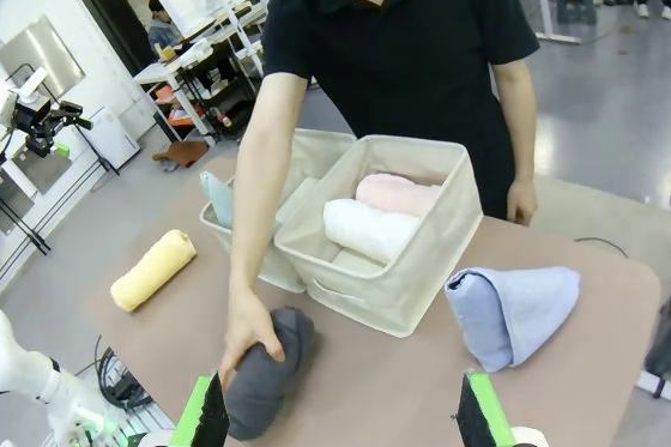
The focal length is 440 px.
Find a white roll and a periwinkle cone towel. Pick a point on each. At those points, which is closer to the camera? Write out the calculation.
White roll: pixel (376, 233), depth ≈ 66.3 cm
Periwinkle cone towel: pixel (509, 310), depth ≈ 47.1 cm
Compare the depths: 47.1 < 66.3
Closer to the camera: periwinkle cone towel
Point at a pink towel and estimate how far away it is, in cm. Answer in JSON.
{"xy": [390, 193], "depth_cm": 74.0}
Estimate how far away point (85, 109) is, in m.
3.638
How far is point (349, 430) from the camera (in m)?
0.583
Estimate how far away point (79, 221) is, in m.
3.537
